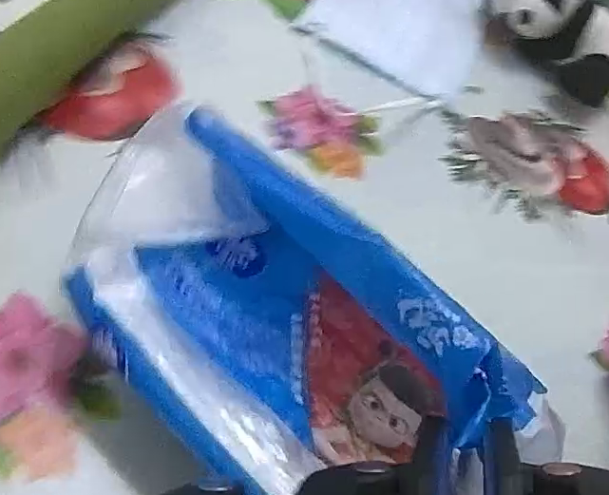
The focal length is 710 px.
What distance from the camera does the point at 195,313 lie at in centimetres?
17.3

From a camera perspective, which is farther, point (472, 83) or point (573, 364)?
point (472, 83)

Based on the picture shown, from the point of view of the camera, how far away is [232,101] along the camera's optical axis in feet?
0.985

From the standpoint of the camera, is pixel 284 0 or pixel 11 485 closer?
pixel 11 485

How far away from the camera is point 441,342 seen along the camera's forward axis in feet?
0.508

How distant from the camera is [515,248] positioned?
0.313 meters

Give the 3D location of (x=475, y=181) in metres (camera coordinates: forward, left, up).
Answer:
(0.332, -0.081, 0.032)

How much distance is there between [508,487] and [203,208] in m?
0.108

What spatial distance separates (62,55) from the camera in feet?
0.827

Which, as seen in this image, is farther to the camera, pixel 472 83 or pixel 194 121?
pixel 472 83

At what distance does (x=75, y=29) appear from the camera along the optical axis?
25.8 centimetres

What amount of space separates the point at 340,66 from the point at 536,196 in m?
0.118

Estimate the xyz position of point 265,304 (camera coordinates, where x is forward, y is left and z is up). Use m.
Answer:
(0.176, 0.010, -0.014)

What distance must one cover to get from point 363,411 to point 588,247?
214mm

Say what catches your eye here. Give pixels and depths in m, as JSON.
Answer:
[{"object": "blue tissue pack", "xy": [293, 338], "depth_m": 0.174}]

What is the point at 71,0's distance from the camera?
26.1cm

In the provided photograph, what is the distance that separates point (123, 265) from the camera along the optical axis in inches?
6.79

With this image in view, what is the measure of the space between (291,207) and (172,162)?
0.039 metres
